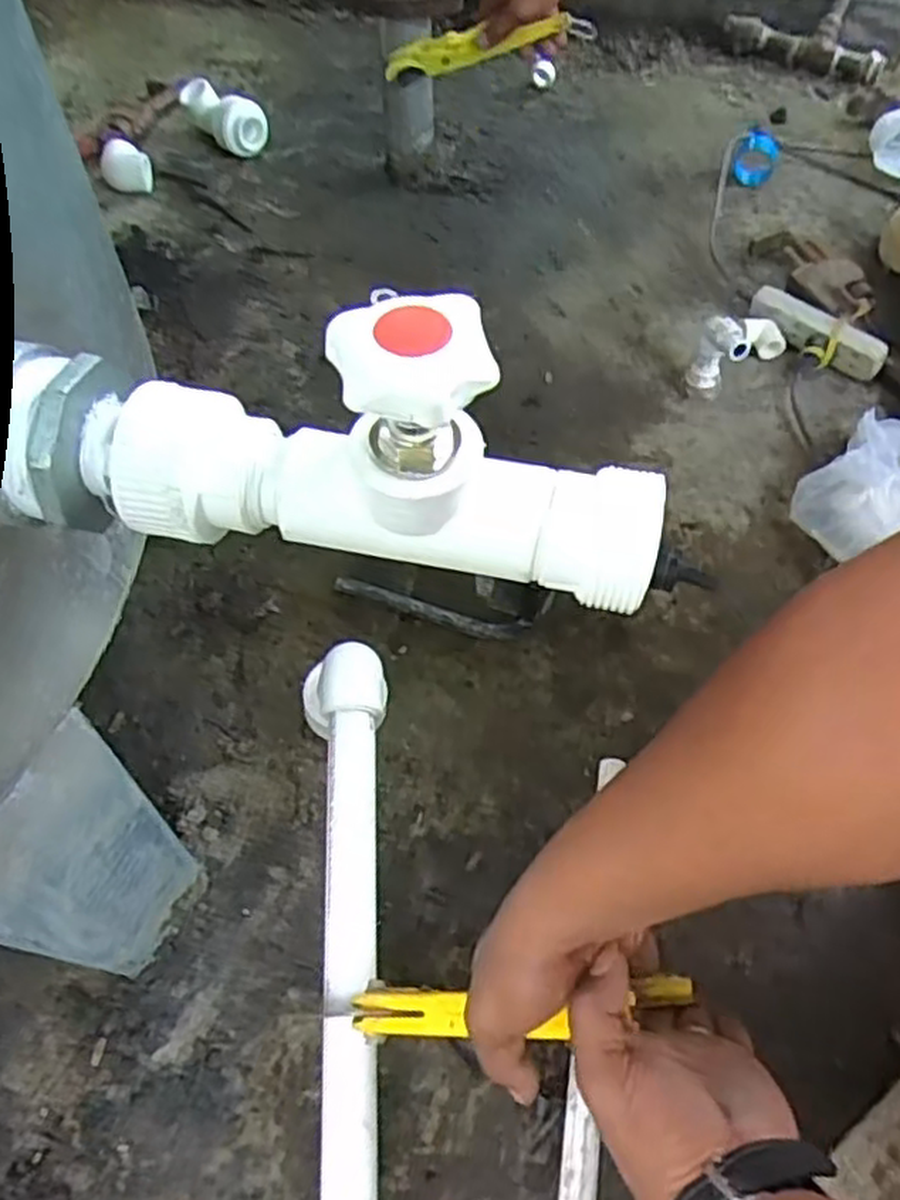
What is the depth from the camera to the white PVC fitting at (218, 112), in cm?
104.1
